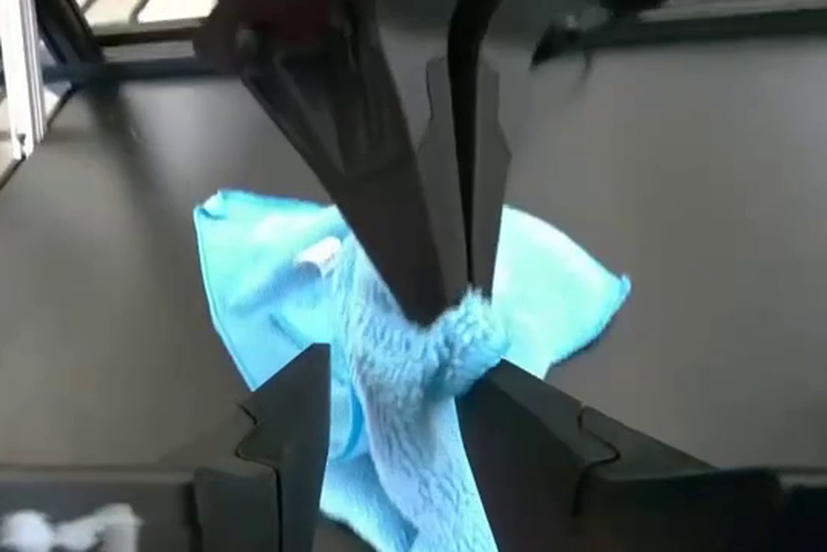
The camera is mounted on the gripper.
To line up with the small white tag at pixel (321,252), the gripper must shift left.
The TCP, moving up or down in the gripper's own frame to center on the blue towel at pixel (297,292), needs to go 4.6 cm down.
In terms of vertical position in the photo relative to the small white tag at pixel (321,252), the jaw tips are further down.
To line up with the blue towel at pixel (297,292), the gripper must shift left.
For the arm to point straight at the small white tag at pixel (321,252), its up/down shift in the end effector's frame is 2.6 cm down.
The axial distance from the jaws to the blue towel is 15.3 cm.
